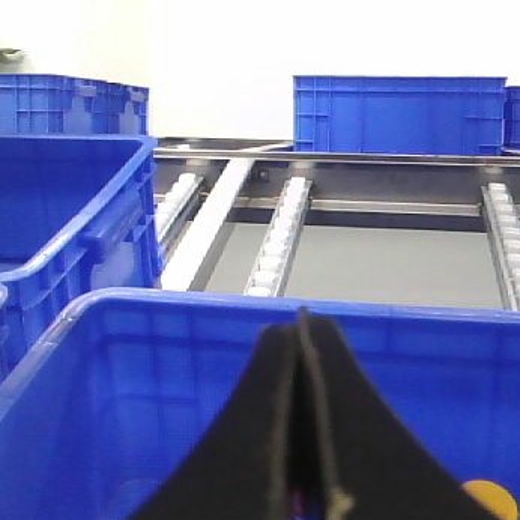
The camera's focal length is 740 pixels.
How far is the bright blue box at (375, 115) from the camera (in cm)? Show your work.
Real size ≈ 41.7 cm
Endpoints: (295, 115), (502, 115)
Size in pixels = 502 - 295 = 207 px
Distance from the camera = focal length · real size / size in pixels = 740 · 41.7 / 207 = 149.1 cm
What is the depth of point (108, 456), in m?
0.54
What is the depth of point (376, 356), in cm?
48.9
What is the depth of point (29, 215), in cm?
87.2
